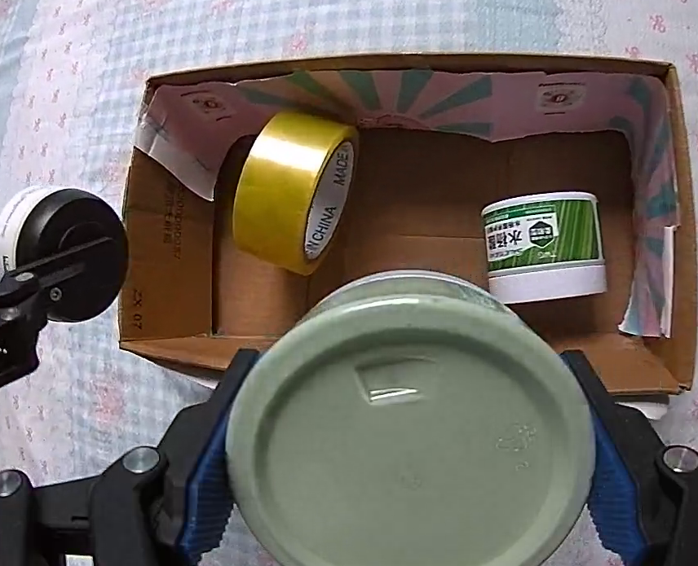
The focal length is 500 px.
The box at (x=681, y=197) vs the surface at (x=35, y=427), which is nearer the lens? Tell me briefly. Closer: the box at (x=681, y=197)
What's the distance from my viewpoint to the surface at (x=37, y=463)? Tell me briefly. Estimated at 404mm.
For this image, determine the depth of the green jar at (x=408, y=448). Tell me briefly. Estimated at 91mm.
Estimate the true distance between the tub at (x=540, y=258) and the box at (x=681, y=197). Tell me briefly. roughly 79mm
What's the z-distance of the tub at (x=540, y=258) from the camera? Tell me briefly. Looks like 240mm.
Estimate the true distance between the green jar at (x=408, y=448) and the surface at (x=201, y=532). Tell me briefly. 42mm
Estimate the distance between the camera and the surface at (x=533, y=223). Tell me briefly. I'd say 242mm.
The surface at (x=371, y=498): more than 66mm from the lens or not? yep
